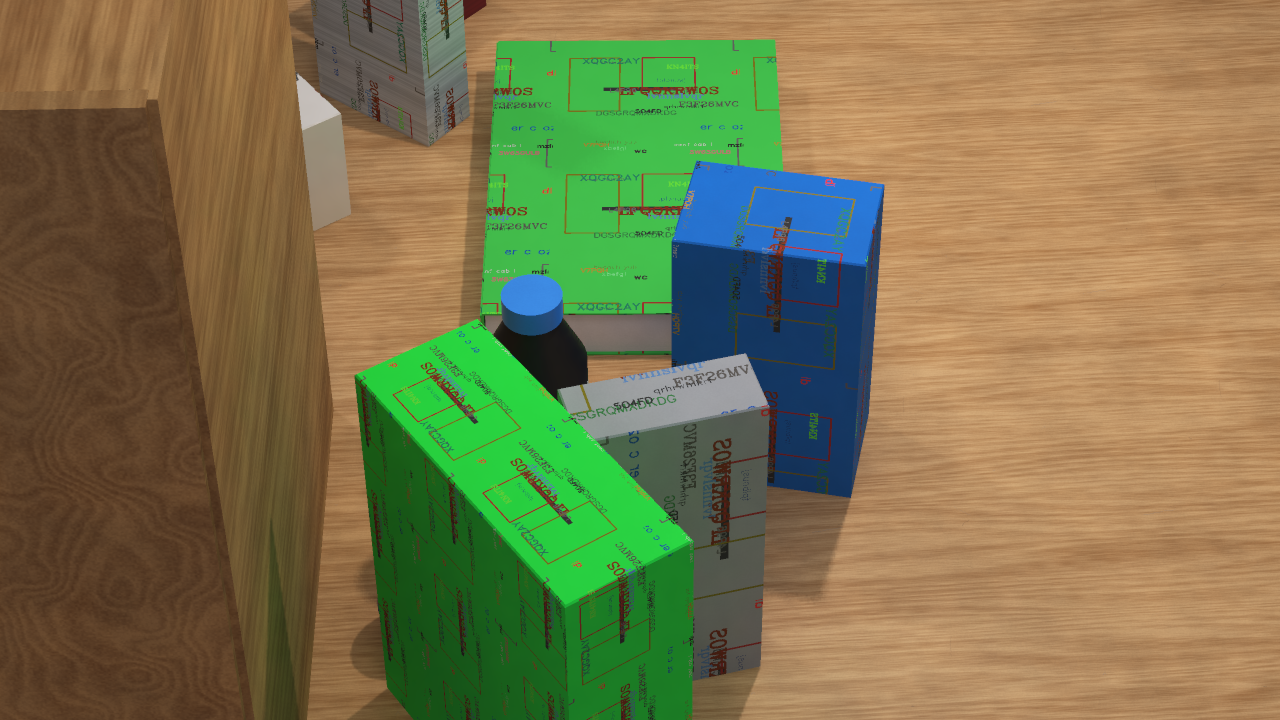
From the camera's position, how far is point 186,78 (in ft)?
3.247

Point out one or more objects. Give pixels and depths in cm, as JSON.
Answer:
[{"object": "book", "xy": [614, 170], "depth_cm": 159.1}]

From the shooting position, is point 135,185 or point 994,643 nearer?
point 135,185

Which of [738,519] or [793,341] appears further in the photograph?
[793,341]

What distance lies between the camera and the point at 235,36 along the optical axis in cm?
112.4

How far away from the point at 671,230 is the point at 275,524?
15.67 inches

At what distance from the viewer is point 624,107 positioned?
5.359 ft

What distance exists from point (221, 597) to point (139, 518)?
0.171 feet

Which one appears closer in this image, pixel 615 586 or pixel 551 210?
pixel 615 586

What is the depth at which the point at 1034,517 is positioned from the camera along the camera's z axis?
1.431 metres

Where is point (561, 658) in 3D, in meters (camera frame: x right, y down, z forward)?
(-0.032, 0.122, 1.135)

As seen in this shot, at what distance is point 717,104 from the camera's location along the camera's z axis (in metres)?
1.635

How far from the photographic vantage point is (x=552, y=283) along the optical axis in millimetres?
1356

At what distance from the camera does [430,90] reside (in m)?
1.632

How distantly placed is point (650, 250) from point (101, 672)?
20.25 inches

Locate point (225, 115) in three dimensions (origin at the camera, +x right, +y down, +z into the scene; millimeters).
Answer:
(-162, -96, 1090)

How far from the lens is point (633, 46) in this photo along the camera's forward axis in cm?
167.7

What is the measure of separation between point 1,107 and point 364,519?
0.543 m
